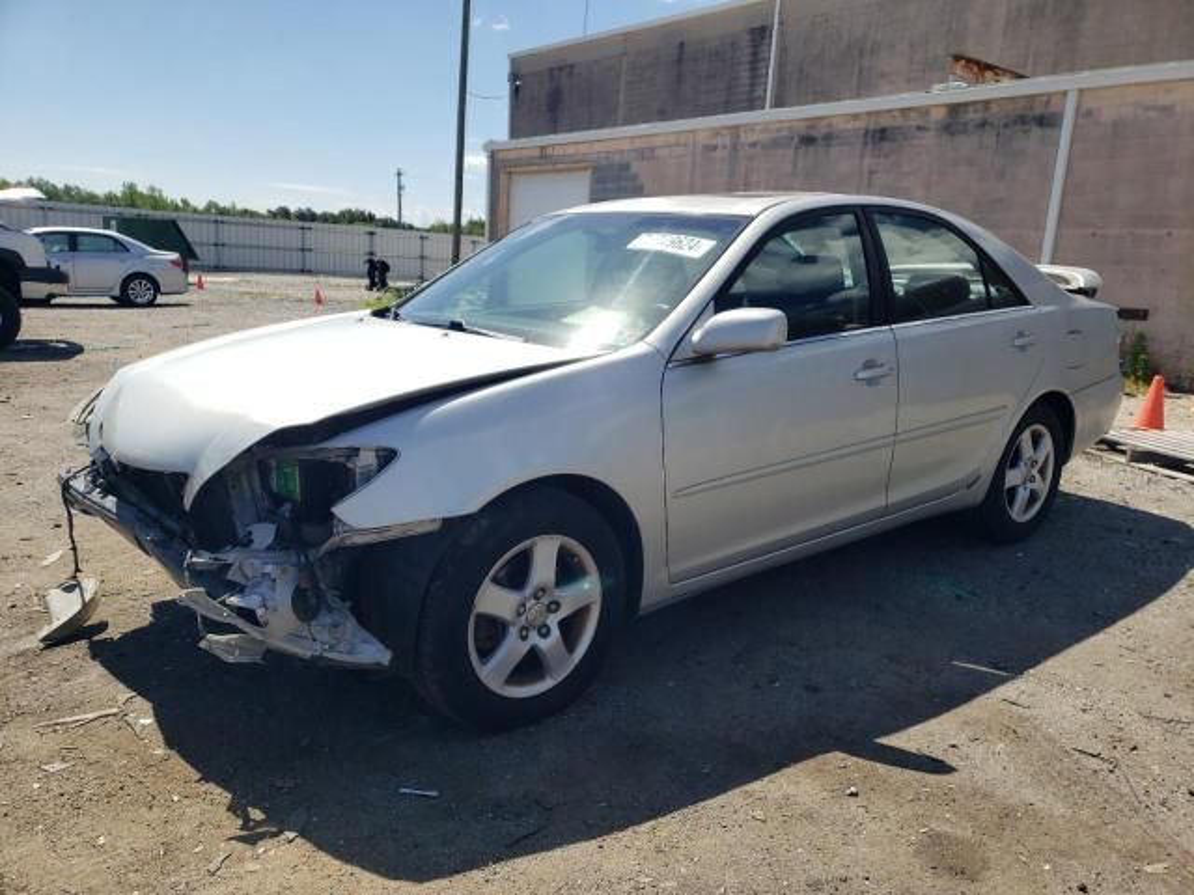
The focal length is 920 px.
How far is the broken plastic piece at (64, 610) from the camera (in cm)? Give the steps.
Opposite edges: (95, 578), (40, 642)
Real span ≈ 31.9 cm
Span in the image = √((95 - 40)² + (642 - 578)²) = 84 px
Depth = focal length × real span / span in the image = 920 × 31.9 / 84 = 349.4 cm
